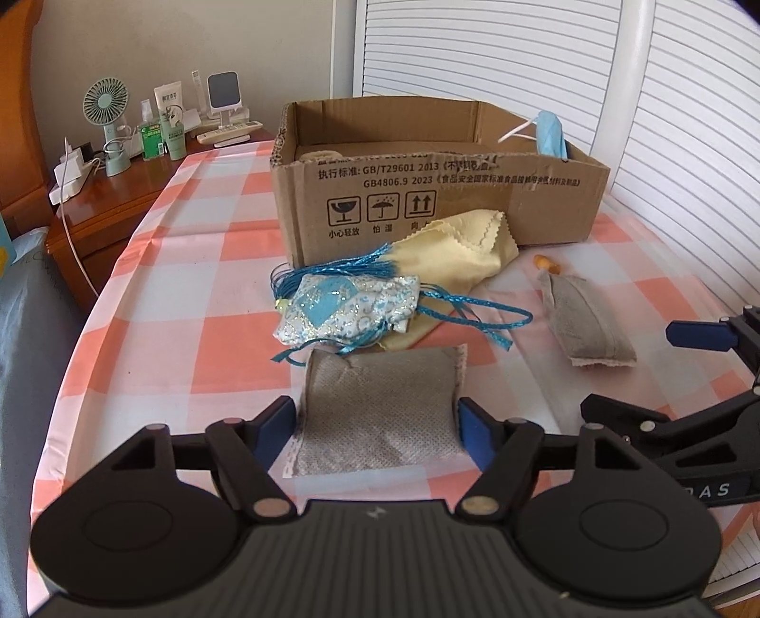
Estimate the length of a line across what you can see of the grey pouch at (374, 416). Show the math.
Physical span: about 5.6 cm
Opposite edges: (373, 353), (376, 480)
Apparent span = sqrt((376 - 373)^2 + (480 - 353)^2) = 127 px
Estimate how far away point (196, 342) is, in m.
0.19
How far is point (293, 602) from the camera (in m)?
0.04
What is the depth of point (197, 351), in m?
0.18
